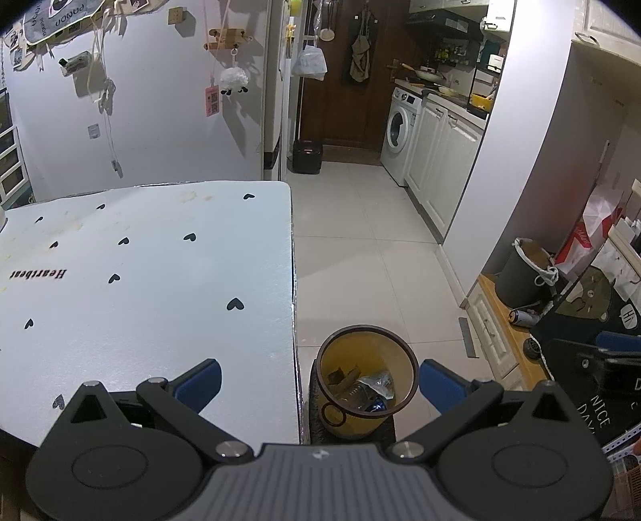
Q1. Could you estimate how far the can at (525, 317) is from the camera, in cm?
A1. Roughly 110.9 cm.

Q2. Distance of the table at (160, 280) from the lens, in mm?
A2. Close to 475 mm.

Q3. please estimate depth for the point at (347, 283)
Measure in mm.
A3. About 1592 mm.

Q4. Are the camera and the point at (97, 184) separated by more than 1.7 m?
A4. no

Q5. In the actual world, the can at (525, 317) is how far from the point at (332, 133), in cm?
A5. That's roughly 262.5 cm.

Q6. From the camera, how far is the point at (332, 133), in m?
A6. Somewhere near 2.854 m.

